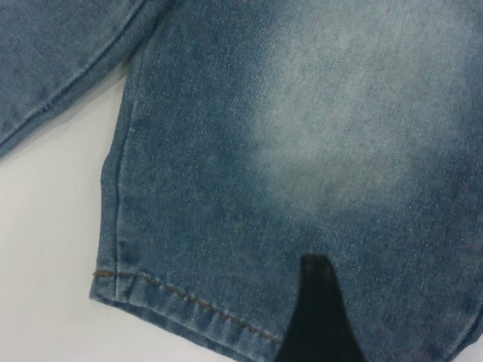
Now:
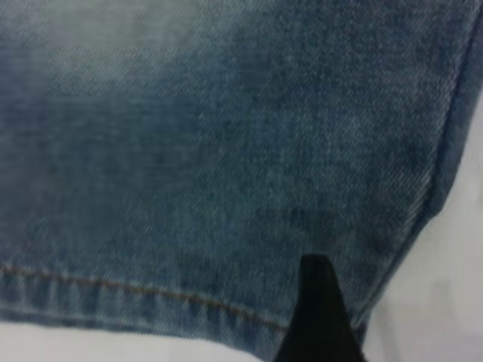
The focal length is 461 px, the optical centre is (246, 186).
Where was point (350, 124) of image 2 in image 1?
[432, 280]
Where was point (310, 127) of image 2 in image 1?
[408, 274]
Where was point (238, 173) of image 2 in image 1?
[357, 286]
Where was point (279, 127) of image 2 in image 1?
[390, 268]
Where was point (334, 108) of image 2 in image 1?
[425, 268]
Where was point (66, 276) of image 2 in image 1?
[226, 313]
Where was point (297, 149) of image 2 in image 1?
[397, 284]
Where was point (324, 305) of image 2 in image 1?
on the gripper
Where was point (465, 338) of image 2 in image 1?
out of view
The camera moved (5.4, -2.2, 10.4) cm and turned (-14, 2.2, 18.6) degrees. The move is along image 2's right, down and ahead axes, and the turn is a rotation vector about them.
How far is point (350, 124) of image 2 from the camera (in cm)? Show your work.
Match in image 1: (432, 280)
Lens distortion: small
Without the rotation = (432, 280) rotated by (14, -2.2, -18.6) degrees = (413, 108)
Shift in x = 413 − 350 = 63 px
Pixels from centre = 413 − 246 = 167 px
Depth = (focal length × move right − pixels from centre × move ahead) ÷ shift = (461 × 5.4 − 167 × 10.4) ÷ 63 = (2489.4 − 1736.8) ÷ 63 = 752.6 ÷ 63 = 11.9 cm
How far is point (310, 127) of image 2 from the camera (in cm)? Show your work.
Match in image 1: (408, 274)
Lens distortion: small
Without the rotation = (408, 274) rotated by (14, -2.2, -18.6) degrees = (389, 109)
Shift in x = 389 − 310 = 79 px
Pixels from centre = 389 − 246 = 143 px
Depth = (focal length × move right − pixels from centre × move ahead) ÷ shift = (461 × 5.4 − 143 × 10.4) ÷ 79 = (2489.4 − 1487.2) ÷ 79 = 1002.2 ÷ 79 = 12.7 cm
